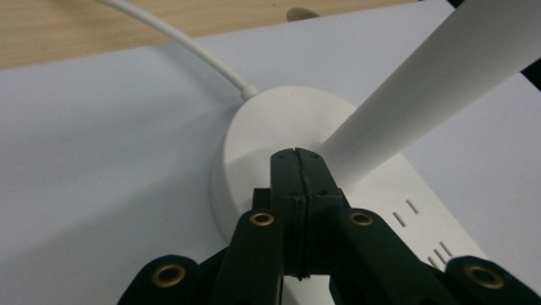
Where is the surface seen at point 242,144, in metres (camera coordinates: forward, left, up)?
(0.122, 0.012, 0.003)

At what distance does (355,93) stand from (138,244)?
0.586 ft

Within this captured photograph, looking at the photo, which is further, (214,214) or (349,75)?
(349,75)

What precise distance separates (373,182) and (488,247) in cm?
12.0

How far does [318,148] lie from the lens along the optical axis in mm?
133

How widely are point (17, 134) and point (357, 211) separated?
138mm

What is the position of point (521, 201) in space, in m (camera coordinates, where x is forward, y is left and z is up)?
(0.231, -0.202, -0.039)

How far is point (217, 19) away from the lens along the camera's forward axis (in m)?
0.237

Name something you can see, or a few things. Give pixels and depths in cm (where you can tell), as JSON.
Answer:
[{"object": "white cord", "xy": [187, 41]}, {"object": "stem", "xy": [438, 82], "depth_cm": 7.6}]

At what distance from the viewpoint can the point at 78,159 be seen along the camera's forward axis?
12.3cm

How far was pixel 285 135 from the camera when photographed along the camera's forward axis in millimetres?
132

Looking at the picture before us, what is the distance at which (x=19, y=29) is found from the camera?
0.166 m

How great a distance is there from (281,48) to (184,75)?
82 millimetres

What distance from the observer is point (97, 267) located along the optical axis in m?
0.107

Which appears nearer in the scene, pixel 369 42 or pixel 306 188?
pixel 306 188

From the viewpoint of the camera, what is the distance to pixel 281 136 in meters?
0.131

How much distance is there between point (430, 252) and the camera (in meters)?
0.130

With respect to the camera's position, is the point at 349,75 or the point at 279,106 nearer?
the point at 279,106
